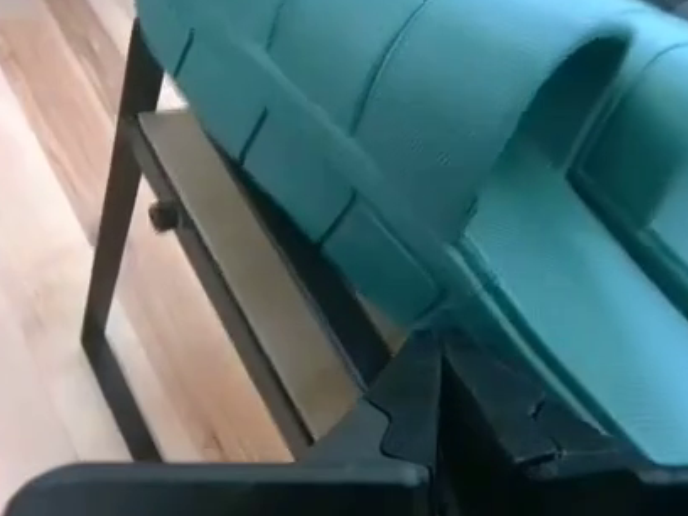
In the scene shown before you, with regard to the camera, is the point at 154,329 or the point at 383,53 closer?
the point at 383,53

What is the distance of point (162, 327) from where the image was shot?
29.0 centimetres

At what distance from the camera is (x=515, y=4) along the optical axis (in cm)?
9.1

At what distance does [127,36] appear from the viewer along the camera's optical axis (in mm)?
401

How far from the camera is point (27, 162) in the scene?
12.62 inches

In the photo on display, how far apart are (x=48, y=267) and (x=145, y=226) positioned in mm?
53

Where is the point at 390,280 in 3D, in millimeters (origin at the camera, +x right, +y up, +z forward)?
(9, -4, 106)

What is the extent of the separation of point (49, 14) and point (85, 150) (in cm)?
12.6

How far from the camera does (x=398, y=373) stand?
0.276 ft

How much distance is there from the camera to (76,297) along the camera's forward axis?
286 mm

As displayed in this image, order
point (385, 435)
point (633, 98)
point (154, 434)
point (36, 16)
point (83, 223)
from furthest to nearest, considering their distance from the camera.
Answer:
point (36, 16)
point (83, 223)
point (154, 434)
point (633, 98)
point (385, 435)

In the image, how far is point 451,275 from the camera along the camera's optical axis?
0.096 m

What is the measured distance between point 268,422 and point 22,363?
4.56 inches

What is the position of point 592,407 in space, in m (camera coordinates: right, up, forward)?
(0.043, -0.026, 0.092)

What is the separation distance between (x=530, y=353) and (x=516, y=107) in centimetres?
4.2

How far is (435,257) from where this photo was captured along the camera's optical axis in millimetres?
97

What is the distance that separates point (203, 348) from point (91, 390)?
0.054 m

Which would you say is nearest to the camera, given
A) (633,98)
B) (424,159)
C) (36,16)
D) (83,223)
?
(424,159)

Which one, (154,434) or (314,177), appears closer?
(314,177)

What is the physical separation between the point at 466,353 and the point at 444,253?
18mm

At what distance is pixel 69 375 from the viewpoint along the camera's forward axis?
0.265m

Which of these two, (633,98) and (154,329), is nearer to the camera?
(633,98)

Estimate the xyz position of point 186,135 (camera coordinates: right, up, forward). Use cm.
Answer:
(-4.6, 3.6, 16.5)
